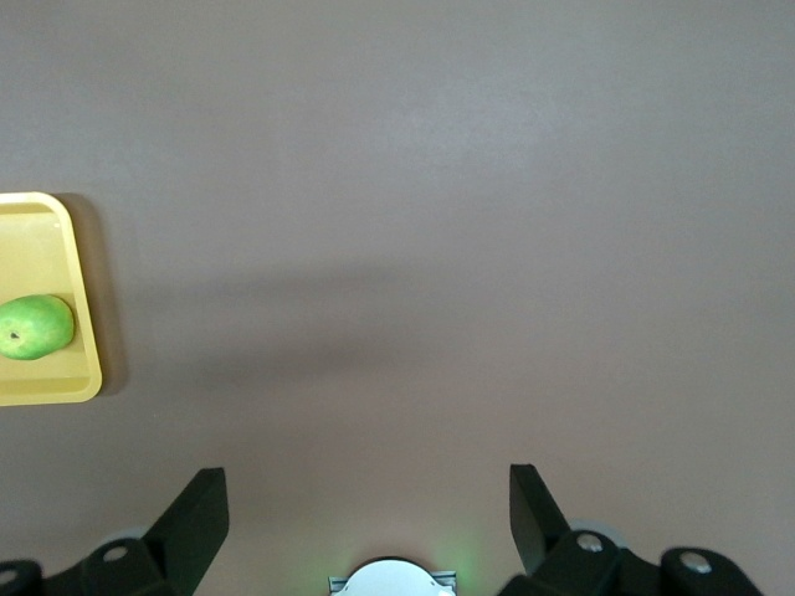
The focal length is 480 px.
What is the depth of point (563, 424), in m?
0.635
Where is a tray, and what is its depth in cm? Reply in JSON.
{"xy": [40, 263], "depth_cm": 59.6}
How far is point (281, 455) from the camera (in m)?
0.653
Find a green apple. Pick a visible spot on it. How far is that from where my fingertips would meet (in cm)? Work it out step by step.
Where the fingertips would meet: pixel (368, 474), depth ~ 16.4 cm
Green apple: pixel (37, 323), depth ~ 55.0 cm
Ahead = object depth - fingertip depth = 55.0 - 16.4 = 38.6 cm
Right of the fingertips ~ -40.9 cm
Down from the fingertips ~ -3.3 cm
Total distance = sqrt(ahead**2 + right**2 + down**2) = sqrt(38.6**2 + (-40.9)**2 + (-3.3)**2) = 56.3 cm
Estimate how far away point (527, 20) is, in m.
0.526
